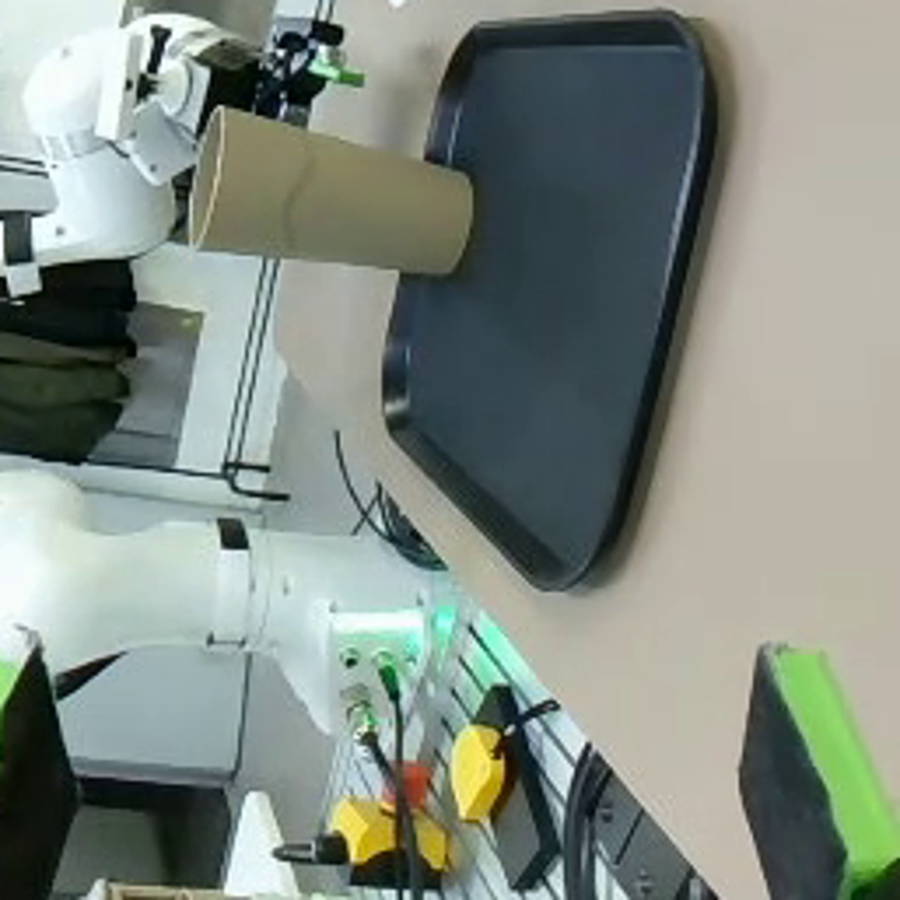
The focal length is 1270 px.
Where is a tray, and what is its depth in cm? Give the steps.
Location: (527, 358)
Opposite edges: (487, 535), (598, 15)
Size in pixels = √((598 - 487)² + (535 - 15)²) = 532 px
Physical size ≈ 26.6 cm
Depth = focal length · physical size / size in pixels = 1270 · 26.6 / 532 = 63.5 cm
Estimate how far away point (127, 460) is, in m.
4.628
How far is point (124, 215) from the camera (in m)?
0.989
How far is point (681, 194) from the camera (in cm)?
49.7
